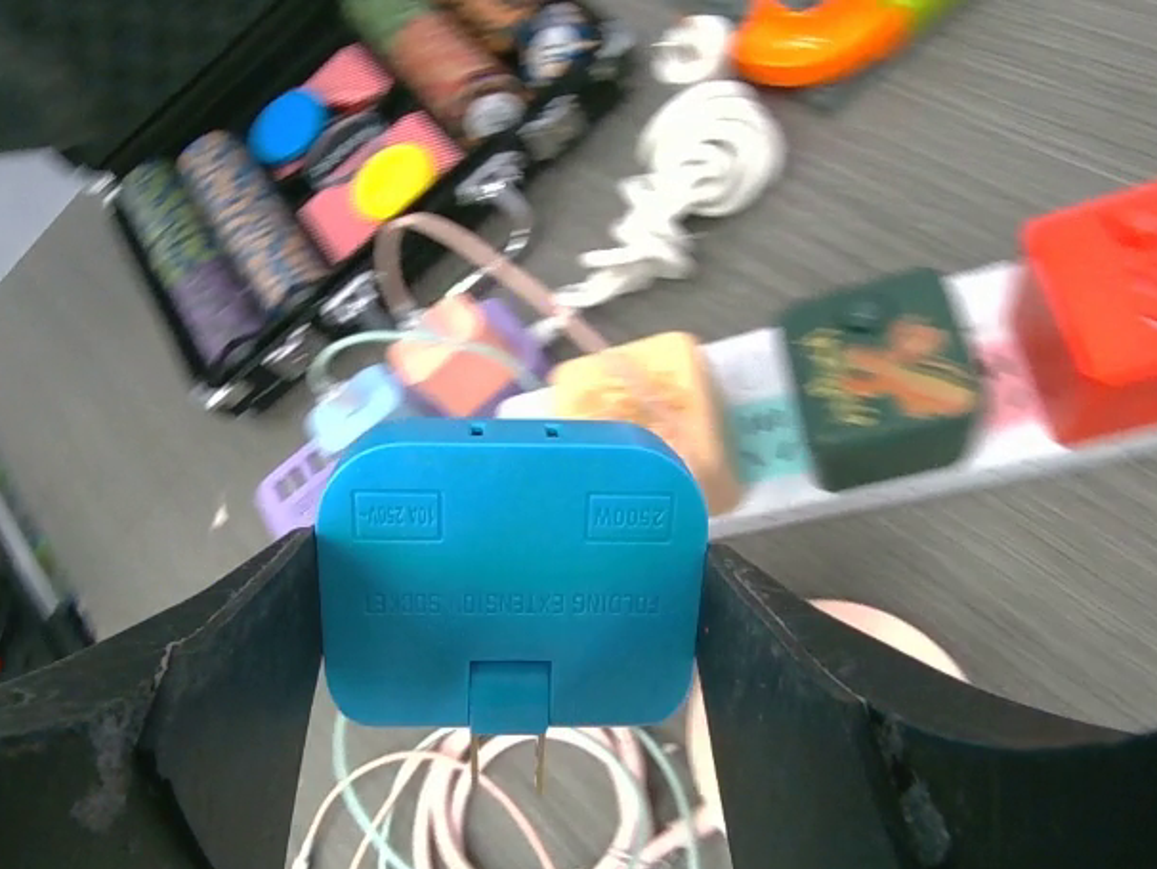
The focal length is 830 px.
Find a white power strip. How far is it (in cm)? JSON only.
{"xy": [1016, 449], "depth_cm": 29.6}
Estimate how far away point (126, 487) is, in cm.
50.0
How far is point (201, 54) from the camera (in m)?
0.534
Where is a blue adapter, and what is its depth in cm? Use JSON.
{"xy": [516, 533], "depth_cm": 13.4}
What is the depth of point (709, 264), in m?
0.400
